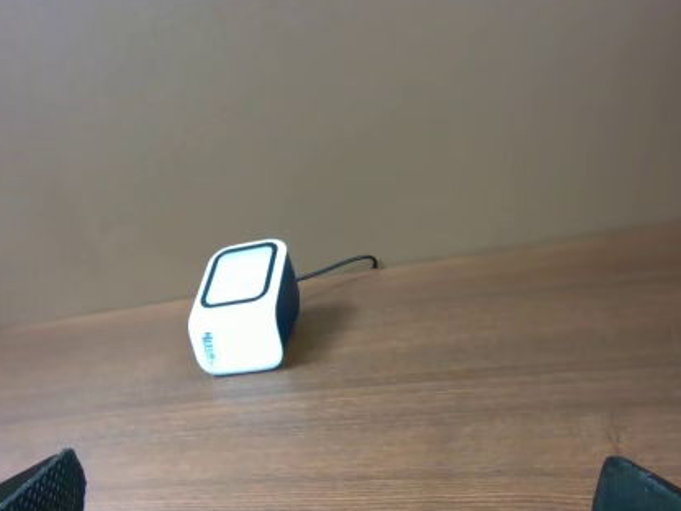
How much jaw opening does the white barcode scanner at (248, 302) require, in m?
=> 0.106m.
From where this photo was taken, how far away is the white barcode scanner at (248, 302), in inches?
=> 19.4in.
